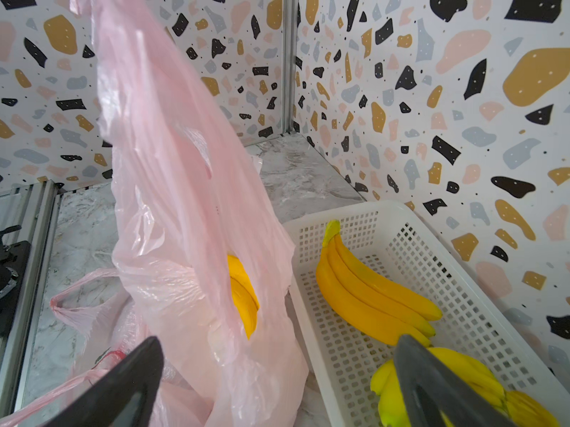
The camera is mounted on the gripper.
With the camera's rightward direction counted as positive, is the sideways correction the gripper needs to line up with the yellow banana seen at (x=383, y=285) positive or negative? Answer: positive
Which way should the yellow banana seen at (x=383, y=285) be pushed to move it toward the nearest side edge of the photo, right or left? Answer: right
